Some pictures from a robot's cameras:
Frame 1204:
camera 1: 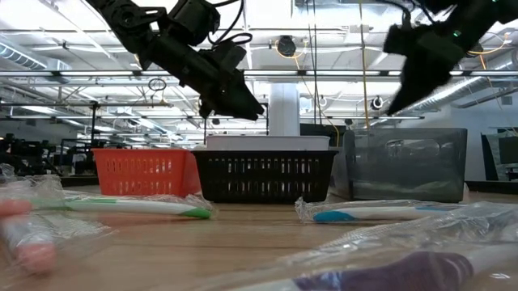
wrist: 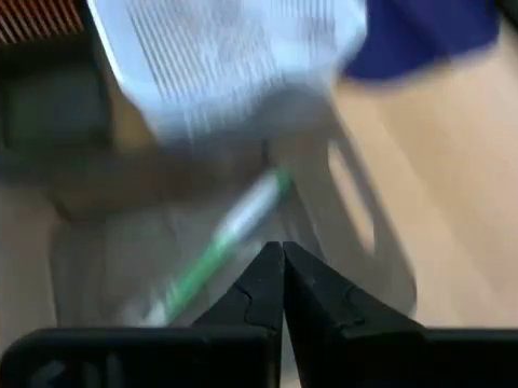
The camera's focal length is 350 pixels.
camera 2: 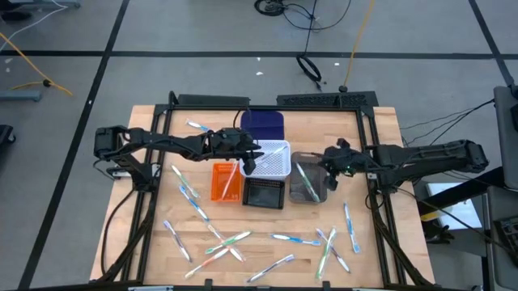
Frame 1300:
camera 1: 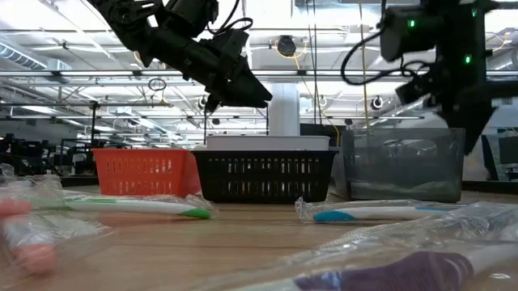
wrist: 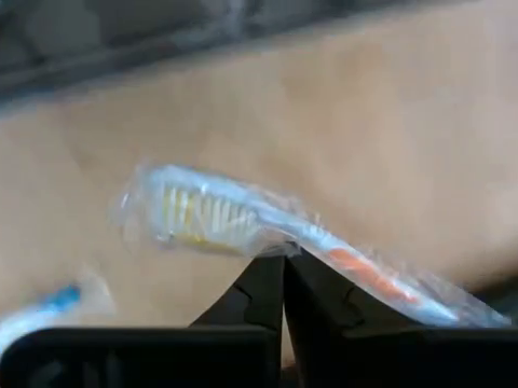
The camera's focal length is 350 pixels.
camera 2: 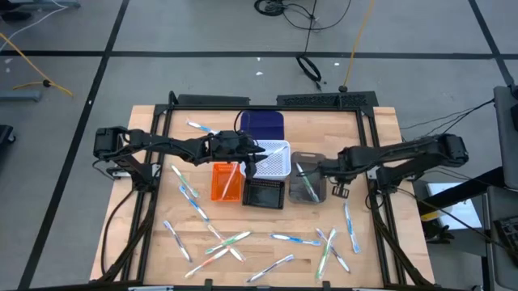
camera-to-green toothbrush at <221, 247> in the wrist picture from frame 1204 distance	22.0 cm.
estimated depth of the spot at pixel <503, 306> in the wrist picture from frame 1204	23.1 cm.
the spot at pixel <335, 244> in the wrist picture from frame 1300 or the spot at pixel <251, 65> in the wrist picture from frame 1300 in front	The spot at pixel <251, 65> in the wrist picture from frame 1300.
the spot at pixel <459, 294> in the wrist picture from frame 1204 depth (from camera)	23.3 cm.
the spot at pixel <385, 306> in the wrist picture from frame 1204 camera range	6.5 cm.
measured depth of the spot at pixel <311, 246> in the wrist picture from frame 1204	23.6 cm.
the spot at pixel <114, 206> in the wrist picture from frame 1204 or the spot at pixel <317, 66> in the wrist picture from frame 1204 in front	The spot at pixel <317, 66> in the wrist picture from frame 1204.
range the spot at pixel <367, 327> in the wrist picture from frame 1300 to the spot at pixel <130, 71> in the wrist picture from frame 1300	12.7 cm.
